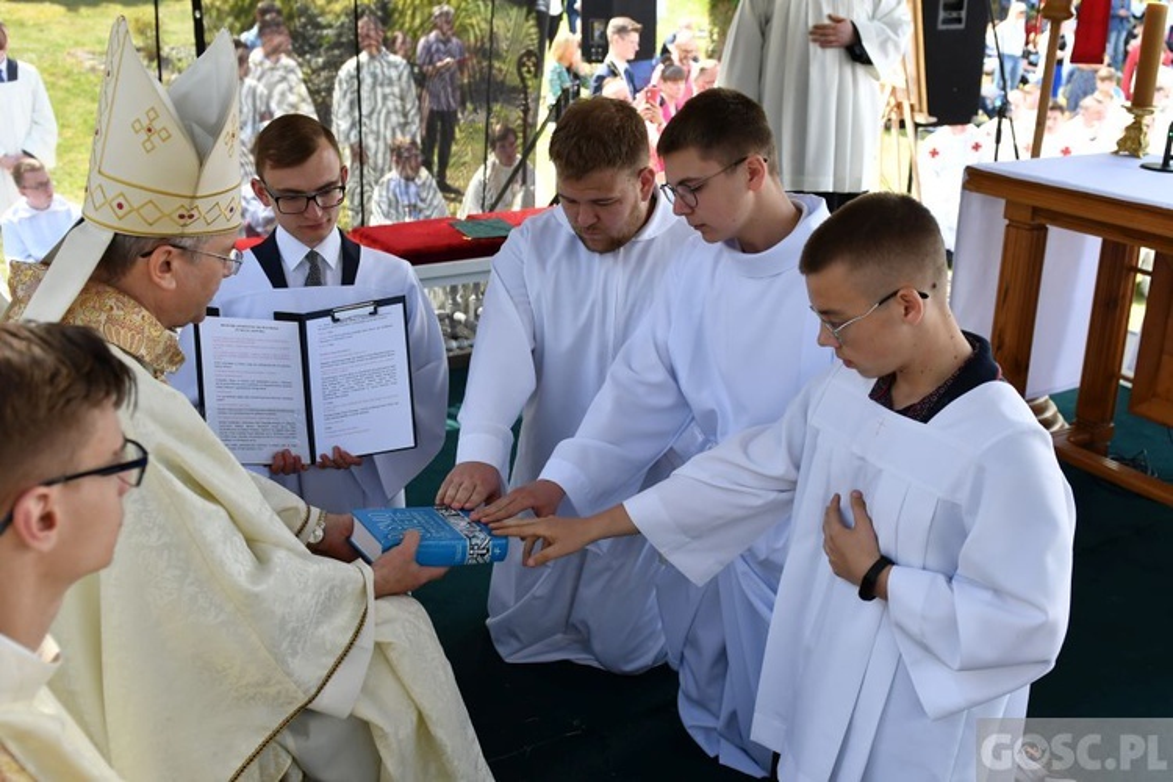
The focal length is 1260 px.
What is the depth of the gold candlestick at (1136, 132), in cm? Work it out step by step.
Endpoints: (1134, 105), (1125, 156)
True size ≈ 22.0 cm
Size in the image = √((1134 − 1125)² + (156 − 105)²) = 52 px
Distance = focal length × true size ÷ size in the image = 1260 × 22.0 ÷ 52 = 533.1 cm
